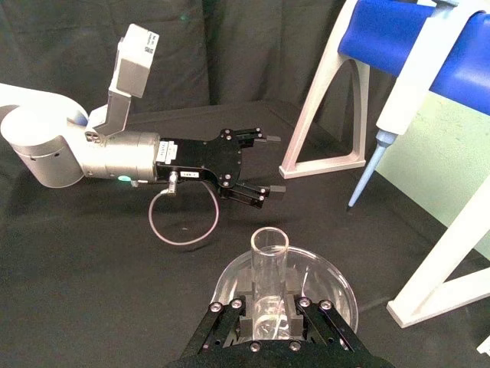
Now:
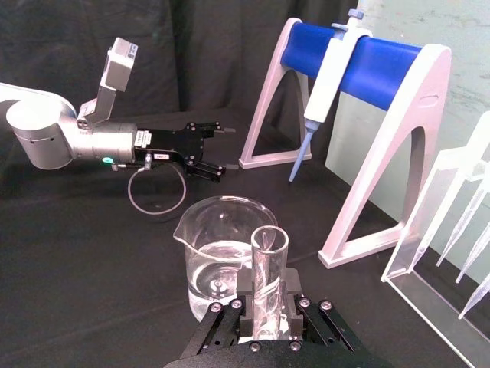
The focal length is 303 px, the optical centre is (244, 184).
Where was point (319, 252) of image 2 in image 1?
[389, 303]
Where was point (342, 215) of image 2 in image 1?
[429, 265]
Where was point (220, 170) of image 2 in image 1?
[262, 194]
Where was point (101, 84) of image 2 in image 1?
[111, 89]
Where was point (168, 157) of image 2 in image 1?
[197, 175]
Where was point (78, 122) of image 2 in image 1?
[86, 134]
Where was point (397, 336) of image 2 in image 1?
out of view
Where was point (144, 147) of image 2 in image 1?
[168, 163]
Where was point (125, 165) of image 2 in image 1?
[147, 182]
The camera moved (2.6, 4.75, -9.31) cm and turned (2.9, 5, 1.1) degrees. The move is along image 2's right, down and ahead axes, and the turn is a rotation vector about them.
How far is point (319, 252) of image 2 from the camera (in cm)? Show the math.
Same point in image 1: (389, 303)
Lens distortion: small
Corrected for the turn = (389, 303) rotated by (-2.9, -5, -1.1) degrees = (363, 314)
Disparity in y = 314 - 252 = 62 px
Pixels from centre = 314 - 184 = 130 px
Depth = (focal length * move down - pixels from centre * move ahead) / disparity = (303 * 4.75 - 130 * (-9.31)) / 62 = (1439.25 - (-1210.3)) / 62 = 2649.55 / 62 = 42.7 cm
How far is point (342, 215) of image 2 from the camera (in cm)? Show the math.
Same point in image 1: (429, 265)
Lens distortion: small
Corrected for the turn = (429, 265) rotated by (-2.9, -5, -1.1) degrees = (398, 274)
Disparity in y = 274 - 215 = 59 px
Pixels from centre = 274 - 184 = 90 px
Depth = (focal length * move down - pixels from centre * move ahead) / disparity = (303 * 4.75 - 90 * (-9.31)) / 59 = (1439.25 - (-837.9)) / 59 = 2277.15 / 59 = 38.6 cm
